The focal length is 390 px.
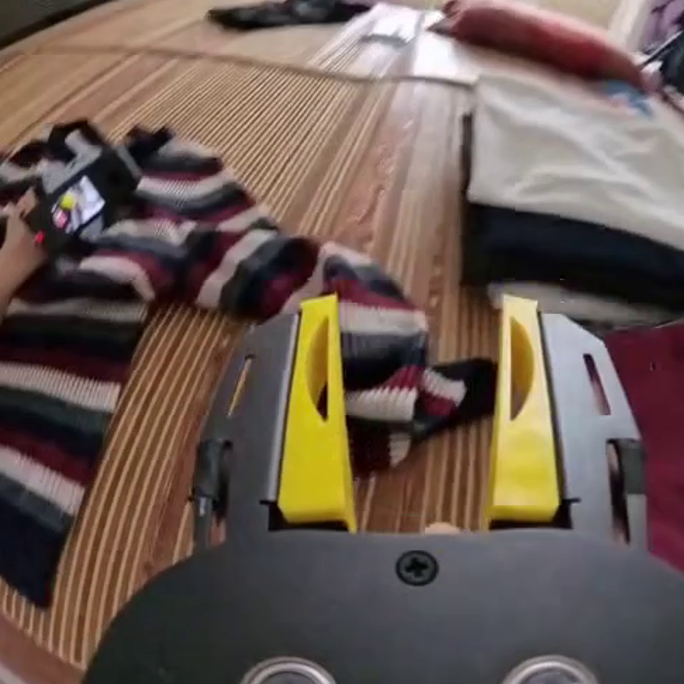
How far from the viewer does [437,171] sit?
572mm

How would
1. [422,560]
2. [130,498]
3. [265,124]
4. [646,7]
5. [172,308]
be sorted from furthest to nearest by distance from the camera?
[646,7] > [265,124] > [172,308] > [130,498] > [422,560]

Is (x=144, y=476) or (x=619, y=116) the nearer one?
(x=144, y=476)

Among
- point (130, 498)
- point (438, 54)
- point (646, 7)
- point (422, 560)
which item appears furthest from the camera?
point (646, 7)

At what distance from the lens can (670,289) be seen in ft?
1.26

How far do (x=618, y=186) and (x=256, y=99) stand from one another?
70.9 centimetres

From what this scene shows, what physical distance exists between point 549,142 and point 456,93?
17.02 inches

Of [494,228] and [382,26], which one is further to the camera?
[382,26]

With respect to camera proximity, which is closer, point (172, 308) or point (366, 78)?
point (172, 308)

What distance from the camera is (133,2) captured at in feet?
4.15

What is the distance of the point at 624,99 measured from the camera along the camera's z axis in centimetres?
85.6

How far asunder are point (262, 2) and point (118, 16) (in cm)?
62.1

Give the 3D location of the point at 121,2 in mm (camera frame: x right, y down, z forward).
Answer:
(-1164, -1471, 1284)

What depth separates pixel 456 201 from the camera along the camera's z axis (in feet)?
1.75

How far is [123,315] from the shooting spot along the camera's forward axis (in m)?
0.42

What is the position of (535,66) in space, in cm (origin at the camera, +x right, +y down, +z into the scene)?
(59.1, -85.7, 93.2)

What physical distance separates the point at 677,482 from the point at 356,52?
1.18 meters

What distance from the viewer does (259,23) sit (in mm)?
988

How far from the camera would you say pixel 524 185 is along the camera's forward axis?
397mm

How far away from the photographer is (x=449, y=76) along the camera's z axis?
2.580 ft

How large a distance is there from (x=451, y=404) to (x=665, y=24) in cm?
414.5

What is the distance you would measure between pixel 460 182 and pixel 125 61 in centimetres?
98.4

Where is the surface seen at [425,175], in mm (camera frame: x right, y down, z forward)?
(126, -258, 567)
